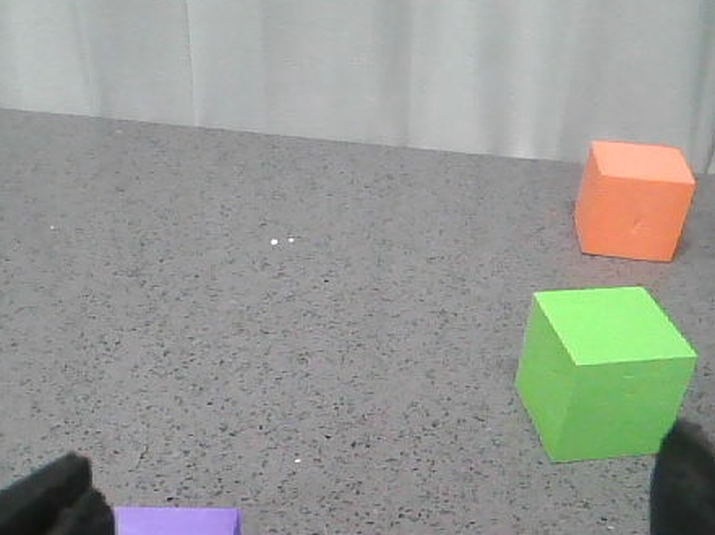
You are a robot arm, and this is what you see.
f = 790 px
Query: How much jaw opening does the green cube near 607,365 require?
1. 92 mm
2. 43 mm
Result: 1. 92 mm
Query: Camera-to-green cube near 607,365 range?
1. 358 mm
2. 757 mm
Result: 1. 358 mm
